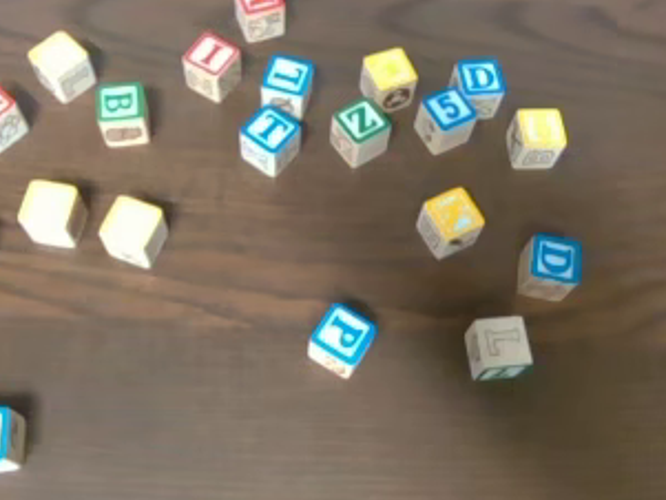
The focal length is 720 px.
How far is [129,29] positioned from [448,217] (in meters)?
0.28

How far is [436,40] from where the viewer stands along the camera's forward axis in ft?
1.84

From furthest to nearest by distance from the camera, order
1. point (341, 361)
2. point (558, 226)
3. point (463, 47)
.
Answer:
point (463, 47), point (558, 226), point (341, 361)

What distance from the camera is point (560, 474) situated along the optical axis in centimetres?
42.6

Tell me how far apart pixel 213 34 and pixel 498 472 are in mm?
349

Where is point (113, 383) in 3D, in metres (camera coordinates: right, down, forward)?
(-0.132, 0.081, 0.430)

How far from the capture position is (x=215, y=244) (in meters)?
0.47

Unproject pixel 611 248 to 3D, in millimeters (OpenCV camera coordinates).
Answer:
(191, -1, 495)

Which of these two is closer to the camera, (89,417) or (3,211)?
(89,417)

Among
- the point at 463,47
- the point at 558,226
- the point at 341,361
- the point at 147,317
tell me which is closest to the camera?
the point at 341,361

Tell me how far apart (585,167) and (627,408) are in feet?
0.58

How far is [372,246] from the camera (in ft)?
1.58

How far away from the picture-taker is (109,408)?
42.4cm

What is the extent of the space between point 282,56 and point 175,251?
15.6 cm

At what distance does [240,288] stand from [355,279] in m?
0.07

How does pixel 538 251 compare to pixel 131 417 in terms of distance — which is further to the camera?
pixel 538 251

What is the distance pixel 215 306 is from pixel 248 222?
0.06 meters

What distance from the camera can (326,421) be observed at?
0.43 metres

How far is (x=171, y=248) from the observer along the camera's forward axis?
47.0 cm

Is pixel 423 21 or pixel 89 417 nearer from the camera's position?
pixel 89 417

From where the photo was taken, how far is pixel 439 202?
464mm

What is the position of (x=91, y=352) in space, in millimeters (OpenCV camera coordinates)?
(-148, 63, 437)

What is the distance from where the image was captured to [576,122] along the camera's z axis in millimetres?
539
